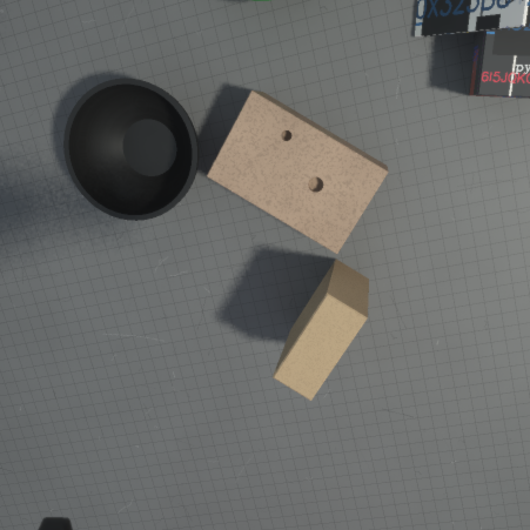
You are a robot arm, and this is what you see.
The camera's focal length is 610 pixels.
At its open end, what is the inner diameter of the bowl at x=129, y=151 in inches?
3
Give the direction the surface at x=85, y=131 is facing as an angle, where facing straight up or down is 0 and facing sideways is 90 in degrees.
65
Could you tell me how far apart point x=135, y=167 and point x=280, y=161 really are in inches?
4
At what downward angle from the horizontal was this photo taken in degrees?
72
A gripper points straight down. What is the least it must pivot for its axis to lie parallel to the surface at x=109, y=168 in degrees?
41
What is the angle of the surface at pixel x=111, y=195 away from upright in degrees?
26
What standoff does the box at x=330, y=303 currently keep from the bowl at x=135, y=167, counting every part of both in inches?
4
